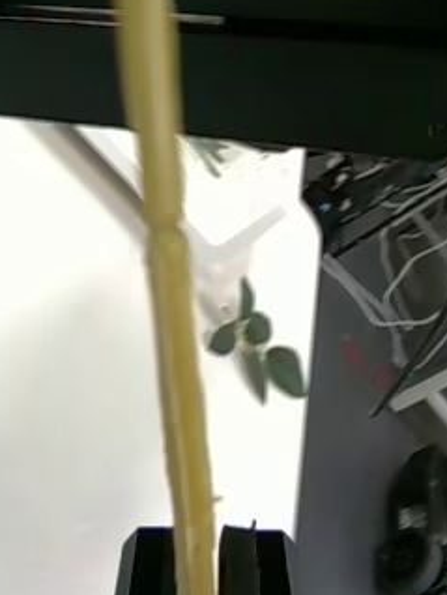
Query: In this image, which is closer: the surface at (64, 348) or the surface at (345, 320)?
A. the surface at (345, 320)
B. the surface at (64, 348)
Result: B.
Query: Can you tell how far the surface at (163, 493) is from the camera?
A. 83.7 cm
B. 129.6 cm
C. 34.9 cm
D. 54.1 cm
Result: D.
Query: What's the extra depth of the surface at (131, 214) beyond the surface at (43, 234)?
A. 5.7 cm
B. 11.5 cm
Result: B.
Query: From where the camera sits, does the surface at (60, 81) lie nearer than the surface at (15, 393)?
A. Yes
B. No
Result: A.
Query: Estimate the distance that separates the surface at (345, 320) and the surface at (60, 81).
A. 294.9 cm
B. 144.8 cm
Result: A.
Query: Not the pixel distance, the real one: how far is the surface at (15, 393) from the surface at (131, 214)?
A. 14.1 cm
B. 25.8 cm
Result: B.
